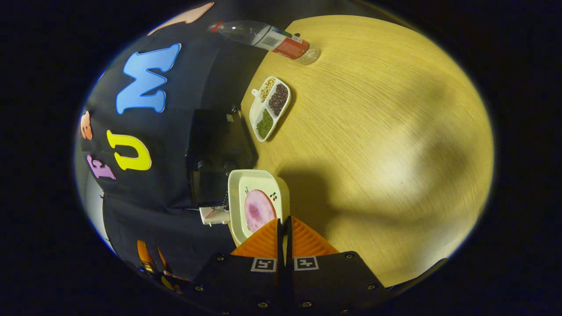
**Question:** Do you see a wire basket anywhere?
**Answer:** No.

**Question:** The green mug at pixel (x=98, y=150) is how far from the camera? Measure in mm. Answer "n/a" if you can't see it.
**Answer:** n/a

